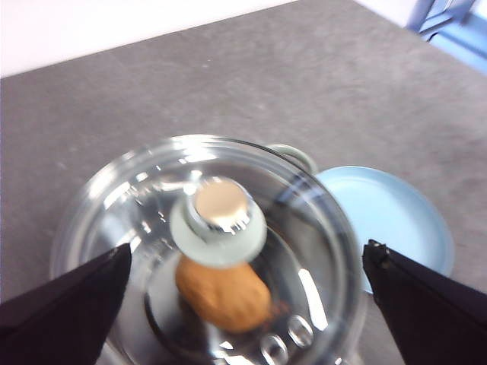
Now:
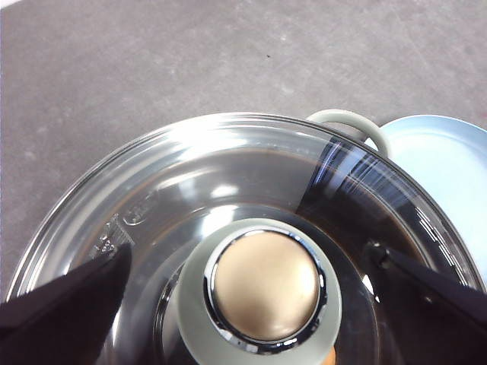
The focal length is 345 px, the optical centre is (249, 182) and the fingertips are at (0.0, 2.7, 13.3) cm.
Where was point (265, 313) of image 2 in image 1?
[219, 213]
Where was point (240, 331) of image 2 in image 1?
[207, 222]
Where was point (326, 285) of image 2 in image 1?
[252, 212]
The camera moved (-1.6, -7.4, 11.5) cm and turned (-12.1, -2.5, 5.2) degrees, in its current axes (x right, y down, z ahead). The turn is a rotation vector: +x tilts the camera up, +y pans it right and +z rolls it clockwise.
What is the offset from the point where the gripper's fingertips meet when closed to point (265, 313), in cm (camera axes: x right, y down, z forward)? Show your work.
Match in image 1: (219, 213)
Lens distortion: small
Without the rotation = (219, 213) rotated by (12.1, 2.5, -5.2) degrees = (234, 142)
Parallax in y = 142 − 313 = -171 px
Pixels from centre = 142 − 182 = -40 px
Depth = (focal length × move down − pixels from centre × move ahead) / parallax = (345 × (-7.4) − (-40) × 11.5) / (-171) = (-2553 − (-460)) / (-171) = -2093 / (-171) = 12.2 cm
Right of the camera = (x − centre x) × depth / focal length = (265 − 249) × 12.2 / 345 = 0.6 cm
Down from the camera = (y − centre y) × depth / focal length = (313 − 182) × 12.2 / 345 = 4.6 cm
From the fingertips = (right, down, depth) − fingertips = (0.6, 4.6, 12.2) − (0.0, 2.7, 13.3) = (0.6, 1.9, -1.1) cm
Would the fingertips close on that exact spot? maybe
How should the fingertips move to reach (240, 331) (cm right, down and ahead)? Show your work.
Match in image 1: (207, 222)
Lens distortion: small
Without the rotation = (207, 222) rotated by (12.1, 2.5, -5.2) degrees = (223, 152)
Parallax in y = 152 − 331 = -179 px
Pixels from centre = 152 − 182 = -30 px
Depth = (focal length × move down − pixels from centre × move ahead) / parallax = (345 × (-7.4) − (-30) × 11.5) / (-179) = (-2553 − (-345)) / (-179) = -2208 / (-179) = 12.3 cm
Right of the camera = (x − centre x) × depth / focal length = (240 − 249) × 12.3 / 345 = -0.3 cm
Down from the camera = (y − centre y) × depth / focal length = (331 − 182) × 12.3 / 345 = 5.3 cm
From the fingertips = (right, down, depth) − fingertips = (-0.3, 5.3, 12.3) − (0.0, 2.7, 13.3) = (-0.3, 2.6, -1.0) cm
Would the fingertips close on that exact spot? no
